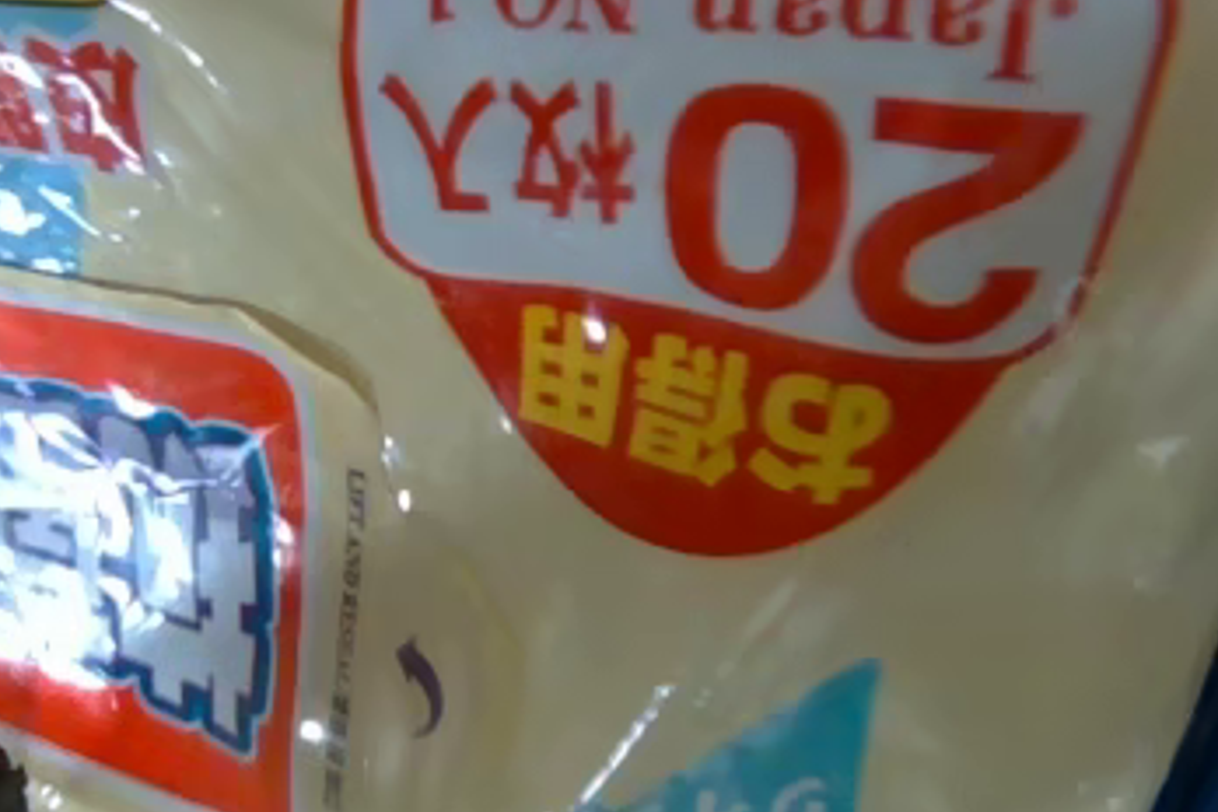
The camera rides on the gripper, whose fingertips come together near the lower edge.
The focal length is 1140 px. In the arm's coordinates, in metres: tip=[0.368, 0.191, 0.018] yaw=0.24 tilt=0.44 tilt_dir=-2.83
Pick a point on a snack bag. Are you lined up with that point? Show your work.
Snack bag: pixel (586, 320)
Going straight down, the gripper lands at: (594, 752)
Offset right in the picture ≈ -0.005 m
Offset up in the picture ≈ 0.037 m
Picture right, in the arm's axes = (cos(yaw), sin(yaw)) = (cos(0.24), sin(0.24)) = (0.971, 0.238)
Picture up, in the arm's axes = (-sin(yaw), cos(yaw)) = (-0.238, 0.971)
Move = offset right × picture right + offset up × picture up = -0.005 × (0.971, 0.238) + 0.037 × (-0.238, 0.971) = (-0.014, 0.035) m
Target = tip + move = (0.368, 0.191) + (-0.014, 0.035) = (0.354, 0.226) m
Distance to move = √((-0.014)² + 0.035²) = 0.038 m
Lined up (within 0.02 m)? 0.038 ≥ 0.02, so no
